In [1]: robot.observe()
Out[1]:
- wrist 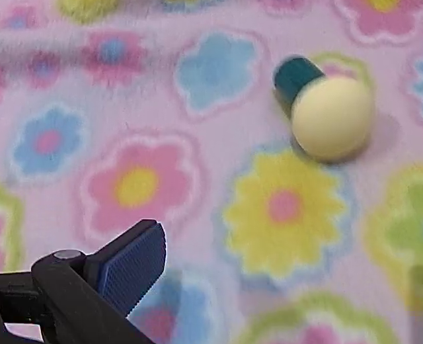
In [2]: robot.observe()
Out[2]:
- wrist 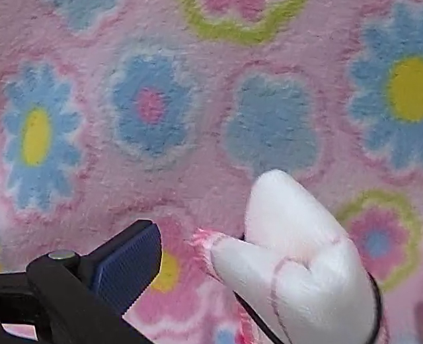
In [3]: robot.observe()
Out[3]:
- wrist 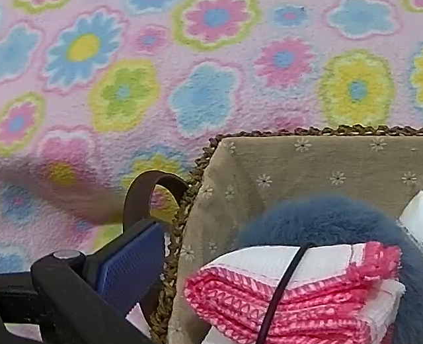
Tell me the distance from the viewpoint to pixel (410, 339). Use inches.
8.1 inches

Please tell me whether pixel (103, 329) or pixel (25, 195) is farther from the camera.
pixel (25, 195)

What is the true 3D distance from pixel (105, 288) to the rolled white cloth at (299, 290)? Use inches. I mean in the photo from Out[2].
2.6 inches

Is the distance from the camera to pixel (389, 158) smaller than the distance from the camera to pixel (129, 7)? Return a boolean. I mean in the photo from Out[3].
true

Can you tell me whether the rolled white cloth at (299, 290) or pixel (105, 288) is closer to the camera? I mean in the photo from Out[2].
pixel (105, 288)

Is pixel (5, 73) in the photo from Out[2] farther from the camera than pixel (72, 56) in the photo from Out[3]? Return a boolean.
false

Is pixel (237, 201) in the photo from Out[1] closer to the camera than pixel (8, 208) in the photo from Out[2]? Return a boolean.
true

